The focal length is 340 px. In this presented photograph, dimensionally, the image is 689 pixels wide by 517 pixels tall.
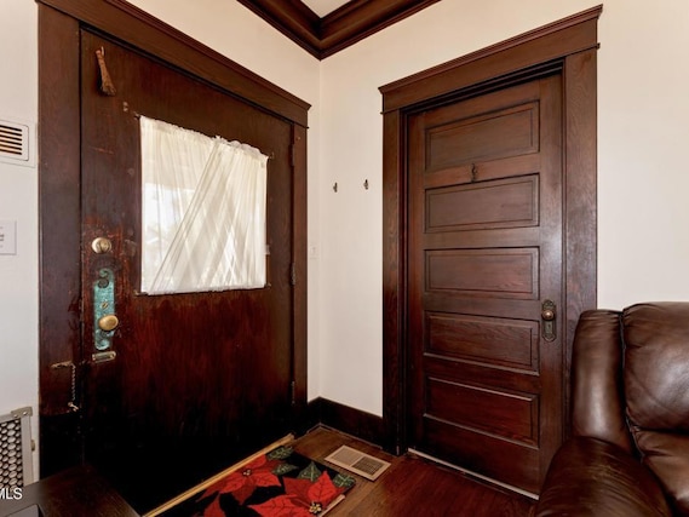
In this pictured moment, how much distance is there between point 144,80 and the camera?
1534 mm

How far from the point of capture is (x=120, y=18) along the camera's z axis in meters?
1.44

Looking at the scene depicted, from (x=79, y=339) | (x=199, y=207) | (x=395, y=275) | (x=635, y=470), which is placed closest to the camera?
(x=635, y=470)

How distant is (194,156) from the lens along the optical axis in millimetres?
1668

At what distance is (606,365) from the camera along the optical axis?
112 cm

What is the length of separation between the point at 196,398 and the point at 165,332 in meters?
0.39

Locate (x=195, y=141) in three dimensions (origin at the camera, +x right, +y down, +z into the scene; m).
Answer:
(-0.72, -0.57, 1.68)

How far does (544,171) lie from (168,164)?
1760 mm

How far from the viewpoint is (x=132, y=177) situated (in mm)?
1499

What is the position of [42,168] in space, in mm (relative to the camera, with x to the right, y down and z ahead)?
(-1075, -320, 1266)

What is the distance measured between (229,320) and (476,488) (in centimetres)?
154

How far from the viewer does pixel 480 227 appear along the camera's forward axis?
5.83 ft

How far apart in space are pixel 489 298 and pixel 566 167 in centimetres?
71

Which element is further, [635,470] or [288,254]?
[288,254]

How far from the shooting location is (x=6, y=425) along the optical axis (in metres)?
1.20

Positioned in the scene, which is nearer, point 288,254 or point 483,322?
point 483,322

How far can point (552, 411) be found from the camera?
158cm

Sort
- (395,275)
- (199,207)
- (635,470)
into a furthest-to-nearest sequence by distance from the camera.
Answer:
(395,275), (199,207), (635,470)

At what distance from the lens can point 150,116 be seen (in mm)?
1551

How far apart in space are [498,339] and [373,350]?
76cm

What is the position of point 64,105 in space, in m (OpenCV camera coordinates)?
(-1.04, -0.57, 1.31)

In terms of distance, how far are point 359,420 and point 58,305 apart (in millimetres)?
1697

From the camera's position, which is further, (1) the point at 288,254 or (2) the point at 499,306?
(1) the point at 288,254
